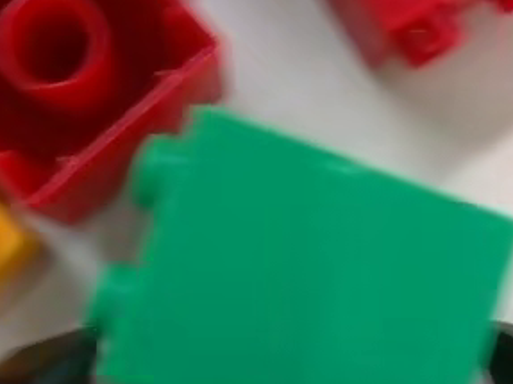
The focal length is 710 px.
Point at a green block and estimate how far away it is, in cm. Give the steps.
Location: (302, 317)
Opposite edges: (145, 243), (482, 367)
Size in the image = √((482 − 145)² + (367 − 243)²) = 359 px
Actual size ≈ 4.4 cm
Distance = focal length × actual size ÷ size in the image = 710 × 4.4 ÷ 359 = 8.7 cm
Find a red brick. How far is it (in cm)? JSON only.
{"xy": [34, 49], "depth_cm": 9.5}
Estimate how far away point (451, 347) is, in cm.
8.6
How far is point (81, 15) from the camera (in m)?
0.092
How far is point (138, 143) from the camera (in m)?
0.100
